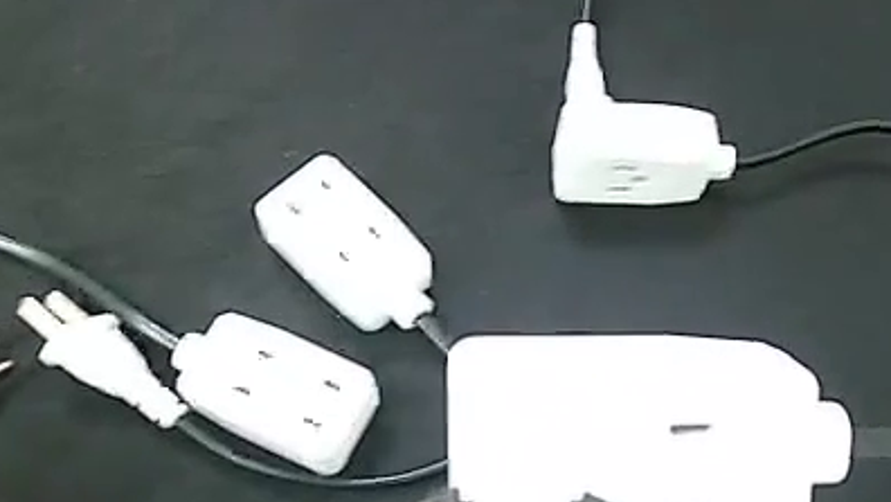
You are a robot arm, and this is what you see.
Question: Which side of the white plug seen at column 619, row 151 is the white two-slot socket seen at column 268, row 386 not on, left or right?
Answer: Right

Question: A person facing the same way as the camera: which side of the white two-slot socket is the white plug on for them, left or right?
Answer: Right

